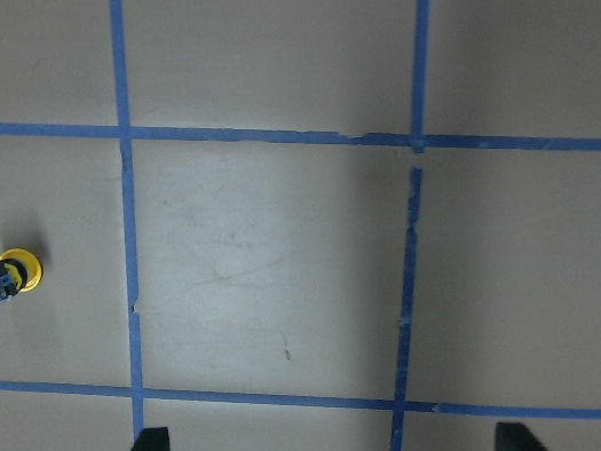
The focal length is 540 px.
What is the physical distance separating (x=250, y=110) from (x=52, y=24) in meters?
0.17

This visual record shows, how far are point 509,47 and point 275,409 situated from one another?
363 mm

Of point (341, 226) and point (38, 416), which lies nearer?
point (341, 226)

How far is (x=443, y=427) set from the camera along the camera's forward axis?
1.609ft

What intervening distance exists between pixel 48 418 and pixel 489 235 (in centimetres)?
43.6

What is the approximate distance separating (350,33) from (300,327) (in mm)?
246

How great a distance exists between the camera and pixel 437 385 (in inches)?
18.88

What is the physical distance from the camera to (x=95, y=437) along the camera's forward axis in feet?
1.65

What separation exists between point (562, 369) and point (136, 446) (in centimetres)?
44.8

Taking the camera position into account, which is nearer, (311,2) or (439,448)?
(311,2)

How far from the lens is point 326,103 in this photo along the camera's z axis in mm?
423

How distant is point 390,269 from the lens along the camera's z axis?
45.5cm

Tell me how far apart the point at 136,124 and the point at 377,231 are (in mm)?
214

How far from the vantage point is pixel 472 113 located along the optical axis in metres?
0.42

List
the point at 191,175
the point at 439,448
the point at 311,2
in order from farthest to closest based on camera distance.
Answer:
the point at 439,448 > the point at 191,175 > the point at 311,2

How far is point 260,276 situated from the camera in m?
0.46

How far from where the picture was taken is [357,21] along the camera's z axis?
40.8 centimetres

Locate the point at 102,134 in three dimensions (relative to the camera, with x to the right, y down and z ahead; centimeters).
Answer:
(-16.1, -7.4, 43.4)

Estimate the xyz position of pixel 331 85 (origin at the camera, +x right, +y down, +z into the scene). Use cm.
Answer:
(2.4, -10.9, 42.0)

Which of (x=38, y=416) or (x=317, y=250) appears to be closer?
(x=317, y=250)

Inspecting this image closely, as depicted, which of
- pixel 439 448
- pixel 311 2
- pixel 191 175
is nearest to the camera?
pixel 311 2

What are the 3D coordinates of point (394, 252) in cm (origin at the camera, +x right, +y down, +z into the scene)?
(7.9, 2.3, 45.1)

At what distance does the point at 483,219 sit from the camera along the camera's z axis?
0.44 metres
